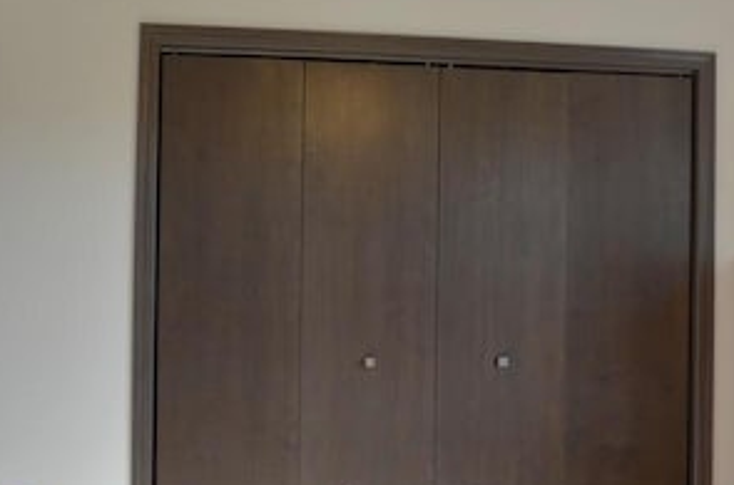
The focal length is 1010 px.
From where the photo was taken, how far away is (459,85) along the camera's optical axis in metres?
3.29

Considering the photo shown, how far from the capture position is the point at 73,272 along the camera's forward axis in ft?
10.5

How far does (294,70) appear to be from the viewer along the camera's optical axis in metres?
3.24

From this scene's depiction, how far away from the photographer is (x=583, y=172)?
131 inches

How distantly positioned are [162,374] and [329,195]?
75 centimetres

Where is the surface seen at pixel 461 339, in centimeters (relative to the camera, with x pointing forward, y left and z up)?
(329, -31, -32)

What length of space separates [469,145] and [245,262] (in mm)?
808

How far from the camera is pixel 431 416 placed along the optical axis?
3.29 meters

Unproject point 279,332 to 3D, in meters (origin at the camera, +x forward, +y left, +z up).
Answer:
(3.26, 0.27, -0.28)

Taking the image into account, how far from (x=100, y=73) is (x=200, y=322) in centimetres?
82

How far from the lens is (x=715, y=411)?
3.36 meters

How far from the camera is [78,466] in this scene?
3228 millimetres

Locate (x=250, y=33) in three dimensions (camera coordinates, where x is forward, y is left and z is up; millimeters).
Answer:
(3212, 359, 656)

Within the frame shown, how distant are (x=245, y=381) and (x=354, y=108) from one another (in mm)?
931

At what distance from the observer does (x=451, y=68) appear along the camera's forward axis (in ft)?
10.8

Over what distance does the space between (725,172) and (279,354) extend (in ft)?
5.33

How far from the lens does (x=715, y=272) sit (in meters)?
3.35

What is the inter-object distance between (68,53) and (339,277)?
42.2 inches
